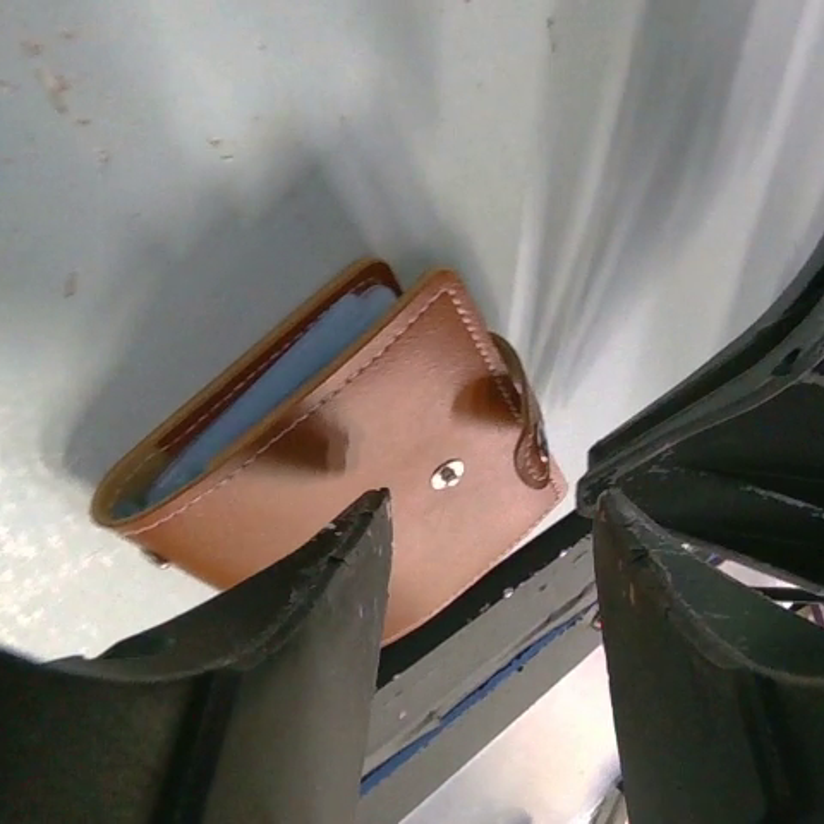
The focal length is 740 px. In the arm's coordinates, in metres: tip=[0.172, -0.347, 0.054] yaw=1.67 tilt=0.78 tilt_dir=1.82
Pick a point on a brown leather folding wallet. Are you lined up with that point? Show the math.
Brown leather folding wallet: pixel (375, 399)
Where the gripper would land if lowered vertically: (415, 445)
Gap right in the image ≈ -0.008 m
Gap up in the image ≈ 0.019 m
Image right, in the arm's axes = (cos(yaw), sin(yaw)) = (cos(1.67), sin(1.67)) = (-0.099, 0.995)
Image up, in the arm's axes = (-sin(yaw), cos(yaw)) = (-0.995, -0.099)
Move = gap right × image right + gap up × image up = -0.008 × (-0.099, 0.995) + 0.019 × (-0.995, -0.099) = (-0.018, -0.010) m
Goal = tip + move = (0.172, -0.347) + (-0.018, -0.010) = (0.154, -0.357) m
Length of the move = √((-0.018)² + (-0.010)²) = 0.021 m
Lined up (within 0.02 m)? 0.021 ≥ 0.02, so no
